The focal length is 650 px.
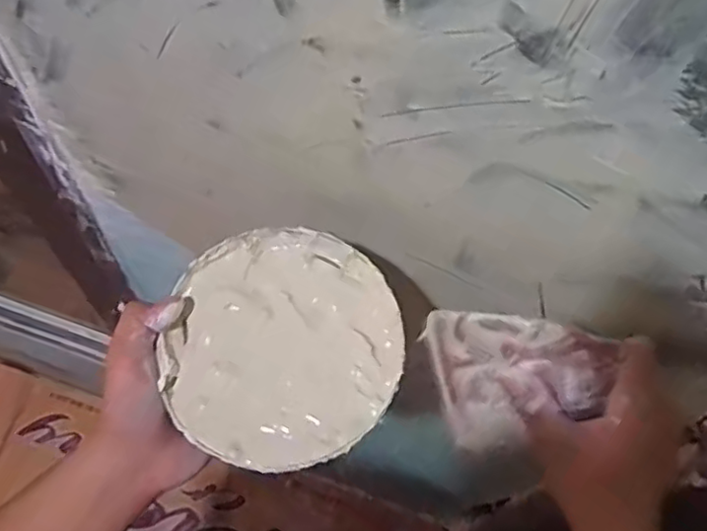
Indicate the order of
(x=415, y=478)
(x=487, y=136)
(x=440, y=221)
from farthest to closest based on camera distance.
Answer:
(x=415, y=478)
(x=440, y=221)
(x=487, y=136)

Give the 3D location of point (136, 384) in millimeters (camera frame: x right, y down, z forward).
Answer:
(-129, 70, 388)

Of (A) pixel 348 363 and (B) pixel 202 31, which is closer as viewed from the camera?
(B) pixel 202 31

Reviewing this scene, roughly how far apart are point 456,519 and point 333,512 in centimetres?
26.8

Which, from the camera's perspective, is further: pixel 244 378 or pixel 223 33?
pixel 244 378

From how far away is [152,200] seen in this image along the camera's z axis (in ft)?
1.764

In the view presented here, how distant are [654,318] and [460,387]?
6.09 inches

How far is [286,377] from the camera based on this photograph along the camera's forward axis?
0.401 metres

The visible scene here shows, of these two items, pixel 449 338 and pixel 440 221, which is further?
pixel 440 221

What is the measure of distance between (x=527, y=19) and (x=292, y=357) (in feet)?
0.767

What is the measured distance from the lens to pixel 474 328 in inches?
14.77

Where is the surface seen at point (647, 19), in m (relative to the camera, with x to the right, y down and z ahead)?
(0.117, -0.098, 0.262)

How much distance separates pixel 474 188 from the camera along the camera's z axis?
39.5cm

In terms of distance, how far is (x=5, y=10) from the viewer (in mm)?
394

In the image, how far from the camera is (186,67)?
384mm

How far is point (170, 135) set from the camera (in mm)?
452

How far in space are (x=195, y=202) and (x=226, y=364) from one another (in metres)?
0.162

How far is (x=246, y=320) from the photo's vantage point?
0.414 metres

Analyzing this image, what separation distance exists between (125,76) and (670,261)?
354 mm

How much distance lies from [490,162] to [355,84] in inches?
3.45

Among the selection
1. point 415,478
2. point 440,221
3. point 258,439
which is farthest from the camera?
point 415,478

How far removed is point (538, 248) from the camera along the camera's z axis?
430 millimetres

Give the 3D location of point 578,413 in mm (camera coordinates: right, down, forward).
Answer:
(136, 89, 395)
